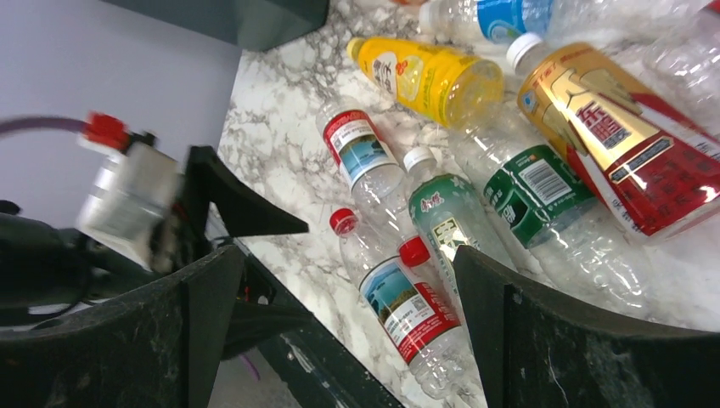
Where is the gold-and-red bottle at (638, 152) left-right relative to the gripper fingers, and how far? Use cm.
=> 17.3 centimeters to the right.
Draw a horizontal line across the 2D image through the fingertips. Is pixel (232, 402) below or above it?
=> Below.
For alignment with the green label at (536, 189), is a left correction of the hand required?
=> No.
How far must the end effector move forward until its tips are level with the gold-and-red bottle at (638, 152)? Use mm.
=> Around 81 millimeters.
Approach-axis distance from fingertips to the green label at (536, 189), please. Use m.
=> Around 0.096 meters.
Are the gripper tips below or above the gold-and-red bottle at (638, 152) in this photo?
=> Below.
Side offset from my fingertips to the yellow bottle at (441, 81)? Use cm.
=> 7.7 centimeters to the right.
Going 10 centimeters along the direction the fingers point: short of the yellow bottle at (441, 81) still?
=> Yes.
